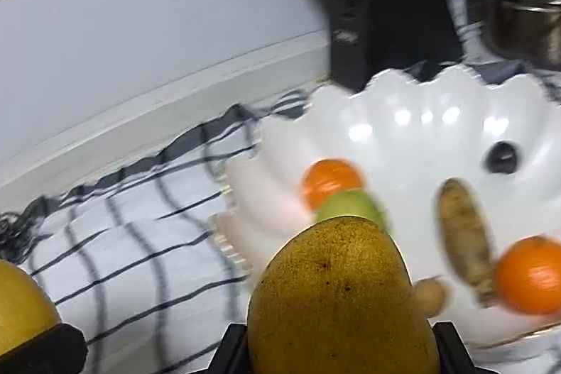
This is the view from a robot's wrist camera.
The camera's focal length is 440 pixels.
Suppose the image is rotated so its right edge becomes the top edge. Would the yellow-brown mango be below or above the dark round fruit seen at (502, 157)? Answer: below
Which way, left or right in the camera view, would the yellow-brown mango need to slide to close the horizontal gap with the brownish banana? Answer: right
Splitting the image down the middle, would the right piece hold less or more of the brownish banana than the left piece? Answer: more
Compared with the yellow-brown mango, does the dark round fruit seen at (502, 157) have more room between it and the photo's top edge? Answer: no
If the robot turned its wrist camera as little as possible so that the dark round fruit seen at (502, 157) ended up dead centre, would it turn left or right? Answer: right
